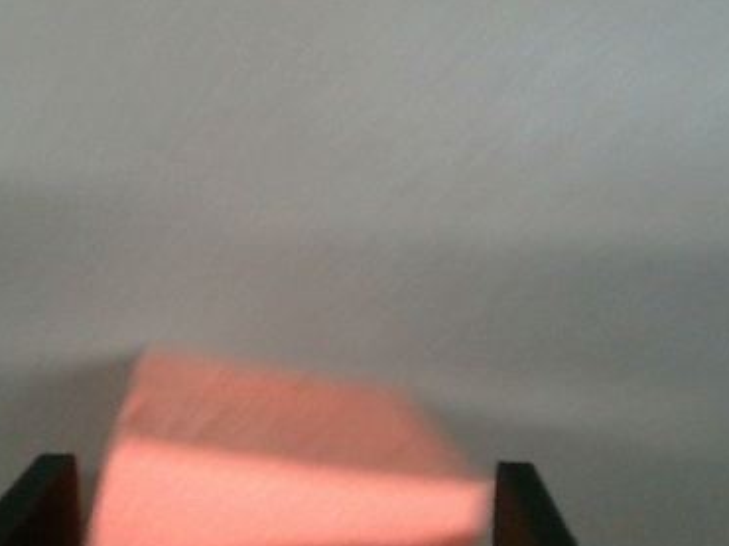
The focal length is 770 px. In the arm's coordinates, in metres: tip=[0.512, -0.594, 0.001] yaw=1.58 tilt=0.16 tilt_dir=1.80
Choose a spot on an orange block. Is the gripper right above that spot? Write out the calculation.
Orange block: pixel (270, 527)
Spot straight below the gripper: (287, 510)
Offset right in the image ≈ -0.006 m
Offset up in the image ≈ 0.014 m (as if seen from straight overhead; perspective puts the point's pixel below the landing spot)
Image right, in the arm's axes = (cos(yaw), sin(yaw)) = (cos(1.58), sin(1.58)) = (-0.009, 1.000)
Image up, in the arm's axes = (-sin(yaw), cos(yaw)) = (-1.000, -0.009)
Move = offset right × image right + offset up × image up = -0.006 × (-0.009, 1.000) + 0.014 × (-1.000, -0.009) = (-0.014, -0.006) m
New position = tip + move = (0.512, -0.594) + (-0.014, -0.006) = (0.498, -0.600) m
Distance to move = √((-0.014)² + (-0.006)²) = 0.015 m
Lined up (within 0.02 m)? 0.015 < 0.02, so yes
